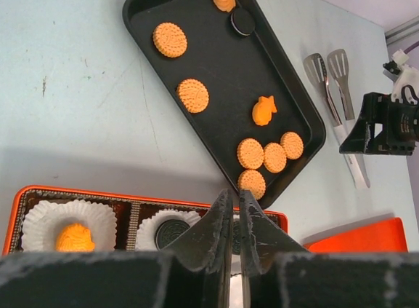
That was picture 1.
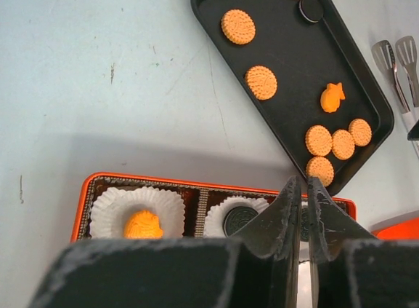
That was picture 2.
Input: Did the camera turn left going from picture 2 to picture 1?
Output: No
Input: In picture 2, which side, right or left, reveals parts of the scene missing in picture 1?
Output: Left
